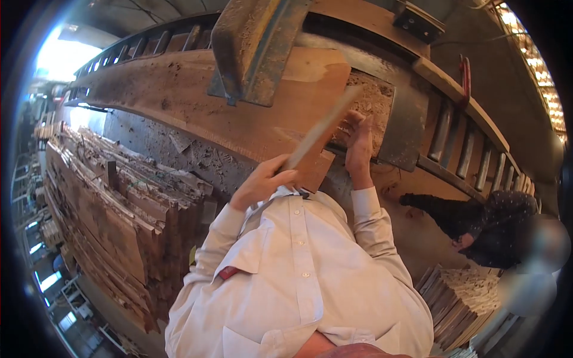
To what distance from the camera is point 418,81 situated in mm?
477

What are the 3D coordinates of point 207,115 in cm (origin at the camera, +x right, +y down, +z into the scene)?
(-26.8, -23.0, 50.4)

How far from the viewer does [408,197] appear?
1.314 m

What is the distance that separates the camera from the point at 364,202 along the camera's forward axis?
413mm

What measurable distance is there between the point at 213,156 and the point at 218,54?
1.374 m

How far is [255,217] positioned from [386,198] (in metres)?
1.402

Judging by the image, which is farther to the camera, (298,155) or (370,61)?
(370,61)

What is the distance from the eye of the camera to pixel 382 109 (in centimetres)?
51.8

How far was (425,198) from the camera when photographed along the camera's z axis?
1.167 metres

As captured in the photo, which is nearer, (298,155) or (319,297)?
(319,297)

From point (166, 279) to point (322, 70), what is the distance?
1.281 meters

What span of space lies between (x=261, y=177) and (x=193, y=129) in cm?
33.5

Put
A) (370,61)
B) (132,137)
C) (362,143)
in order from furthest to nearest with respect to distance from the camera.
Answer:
(132,137)
(370,61)
(362,143)

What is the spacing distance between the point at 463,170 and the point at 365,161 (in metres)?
0.615

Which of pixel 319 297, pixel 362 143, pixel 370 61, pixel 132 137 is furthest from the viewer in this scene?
pixel 132 137

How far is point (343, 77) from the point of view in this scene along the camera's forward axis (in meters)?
0.463

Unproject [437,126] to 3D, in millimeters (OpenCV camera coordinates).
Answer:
(591, -250, 535)

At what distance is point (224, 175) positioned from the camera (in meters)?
1.513

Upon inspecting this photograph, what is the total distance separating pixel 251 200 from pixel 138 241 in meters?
0.609

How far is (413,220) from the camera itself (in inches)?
58.37

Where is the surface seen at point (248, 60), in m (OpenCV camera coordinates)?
(-0.091, -0.266, 0.307)

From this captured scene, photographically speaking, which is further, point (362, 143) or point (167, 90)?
point (167, 90)

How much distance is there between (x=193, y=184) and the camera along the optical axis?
1.331 m
